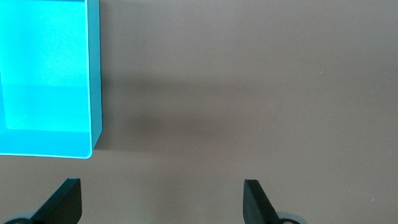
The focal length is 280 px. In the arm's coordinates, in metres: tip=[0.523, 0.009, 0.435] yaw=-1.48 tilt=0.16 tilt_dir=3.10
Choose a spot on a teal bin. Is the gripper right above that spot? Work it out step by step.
Teal bin: at (94, 71)
Going straight down, the gripper lands at: (180, 59)
Error right in the picture ≈ -0.170 m
Error up in the picture ≈ -0.012 m
Picture right, in the arm's axes = (cos(yaw), sin(yaw)) = (cos(-1.48), sin(-1.48)) = (0.091, -0.996)
Picture up, in the arm's axes = (-sin(yaw), cos(yaw)) = (0.996, 0.091)
Move = error right × picture right + error up × picture up = -0.170 × (0.091, -0.996) + (-0.012) × (0.996, 0.091) = (-0.027, 0.168) m
New position = tip + move = (0.523, 0.009) + (-0.027, 0.168) = (0.496, 0.177) m
Distance to move = √((-0.027)² + 0.168²) = 0.170 m
Lined up (within 0.02 m)? 0.170 ≥ 0.02, so no
